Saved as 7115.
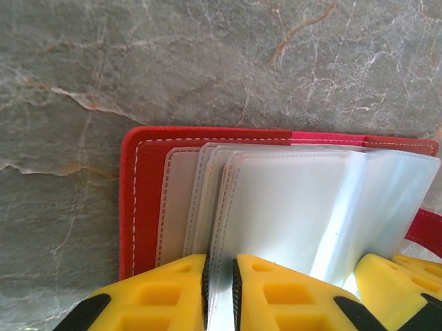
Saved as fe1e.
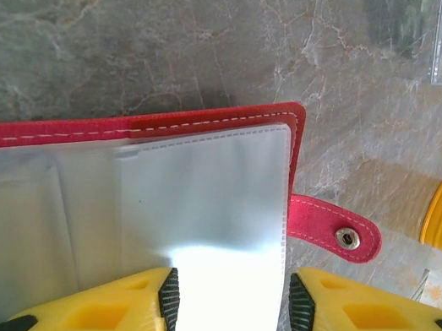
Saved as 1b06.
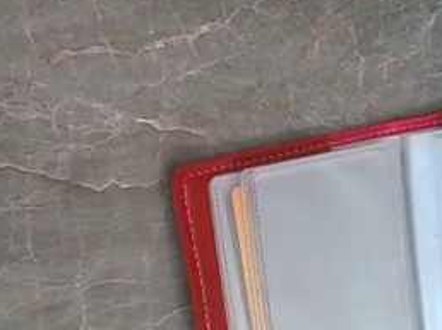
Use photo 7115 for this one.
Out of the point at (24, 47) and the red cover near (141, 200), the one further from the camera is the red cover near (141, 200).
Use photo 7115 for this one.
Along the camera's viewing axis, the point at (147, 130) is 0.074 meters out.
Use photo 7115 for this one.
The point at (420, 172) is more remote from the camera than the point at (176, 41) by 0.059 meters.
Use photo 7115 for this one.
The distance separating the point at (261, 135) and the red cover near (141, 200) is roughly 0.044 meters.
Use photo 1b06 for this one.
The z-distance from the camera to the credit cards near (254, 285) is 0.228 meters.
